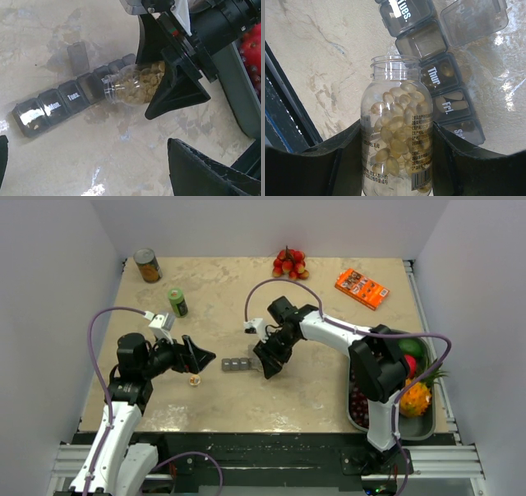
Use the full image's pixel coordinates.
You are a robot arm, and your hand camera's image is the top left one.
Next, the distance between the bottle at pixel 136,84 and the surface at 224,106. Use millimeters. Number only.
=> 278
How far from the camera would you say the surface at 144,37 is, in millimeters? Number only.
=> 325
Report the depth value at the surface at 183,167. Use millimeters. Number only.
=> 123
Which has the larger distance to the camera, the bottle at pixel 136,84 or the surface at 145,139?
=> surface at 145,139
